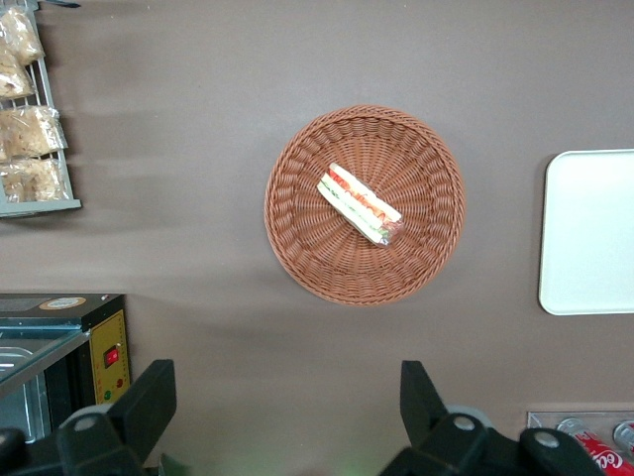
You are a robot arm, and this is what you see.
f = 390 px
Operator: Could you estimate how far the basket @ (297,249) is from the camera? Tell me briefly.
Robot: In camera coordinates, the basket @ (297,249) has a depth of 606 millimeters.
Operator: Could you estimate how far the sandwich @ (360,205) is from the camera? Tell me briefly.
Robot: In camera coordinates, the sandwich @ (360,205) has a depth of 533 millimeters.
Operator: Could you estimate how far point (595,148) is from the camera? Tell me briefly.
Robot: In camera coordinates, point (595,148) has a depth of 598 millimeters.
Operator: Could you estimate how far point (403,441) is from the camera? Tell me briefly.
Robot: In camera coordinates, point (403,441) has a depth of 678 millimeters.
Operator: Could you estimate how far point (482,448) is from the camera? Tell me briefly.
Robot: In camera coordinates, point (482,448) has a depth of 96 millimeters.
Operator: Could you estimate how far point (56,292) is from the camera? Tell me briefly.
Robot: In camera coordinates, point (56,292) has a depth of 647 millimeters.
